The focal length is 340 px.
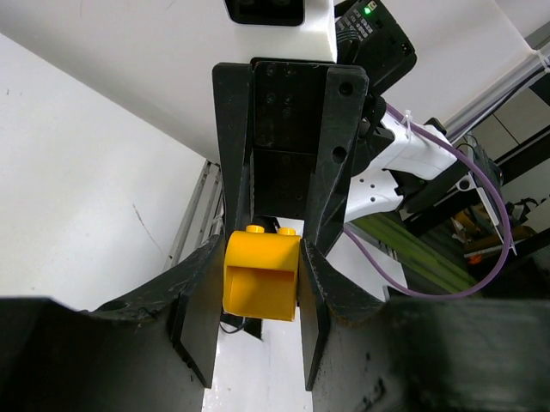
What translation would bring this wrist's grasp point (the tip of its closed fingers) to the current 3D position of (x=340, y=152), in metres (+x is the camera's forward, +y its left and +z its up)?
(0.028, -0.041, 0.046)

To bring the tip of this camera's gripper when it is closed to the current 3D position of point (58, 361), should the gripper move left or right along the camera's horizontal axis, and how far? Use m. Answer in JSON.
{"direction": "left", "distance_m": 0.021}

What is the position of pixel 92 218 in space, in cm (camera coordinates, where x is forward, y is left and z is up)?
(49.4, 26.9, -1.4)

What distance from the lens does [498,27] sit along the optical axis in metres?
0.550

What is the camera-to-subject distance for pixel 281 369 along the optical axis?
1.798 feet

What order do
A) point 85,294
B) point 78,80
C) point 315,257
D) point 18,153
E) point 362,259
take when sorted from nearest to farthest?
1. point 315,257
2. point 85,294
3. point 18,153
4. point 78,80
5. point 362,259

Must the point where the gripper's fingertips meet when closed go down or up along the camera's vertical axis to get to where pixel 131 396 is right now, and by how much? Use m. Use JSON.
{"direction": "down", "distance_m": 0.017}

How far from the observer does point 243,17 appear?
17.8cm

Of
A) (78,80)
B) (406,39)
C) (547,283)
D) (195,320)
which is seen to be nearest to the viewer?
(195,320)

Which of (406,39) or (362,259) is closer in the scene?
(406,39)

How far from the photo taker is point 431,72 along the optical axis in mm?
606

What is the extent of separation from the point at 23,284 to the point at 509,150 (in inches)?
137.78

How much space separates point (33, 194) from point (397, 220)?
11.140ft

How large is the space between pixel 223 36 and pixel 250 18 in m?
0.494

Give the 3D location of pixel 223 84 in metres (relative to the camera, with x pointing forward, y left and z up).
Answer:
(0.178, 0.027, 0.066)

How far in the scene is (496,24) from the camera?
21.54 inches

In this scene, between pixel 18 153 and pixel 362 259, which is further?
pixel 362 259

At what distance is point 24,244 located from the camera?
418 mm

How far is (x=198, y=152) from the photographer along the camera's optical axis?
0.796m

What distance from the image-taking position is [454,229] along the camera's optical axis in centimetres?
442.0

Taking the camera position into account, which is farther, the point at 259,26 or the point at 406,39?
the point at 406,39

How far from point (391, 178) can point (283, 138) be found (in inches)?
14.30

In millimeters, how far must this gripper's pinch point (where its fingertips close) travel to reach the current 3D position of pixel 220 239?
18

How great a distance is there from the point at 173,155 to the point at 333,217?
0.538 metres

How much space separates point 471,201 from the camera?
10.502ft

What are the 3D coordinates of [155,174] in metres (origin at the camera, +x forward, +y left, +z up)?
(0.619, 0.221, 0.063)

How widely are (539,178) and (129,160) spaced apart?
4.267 metres
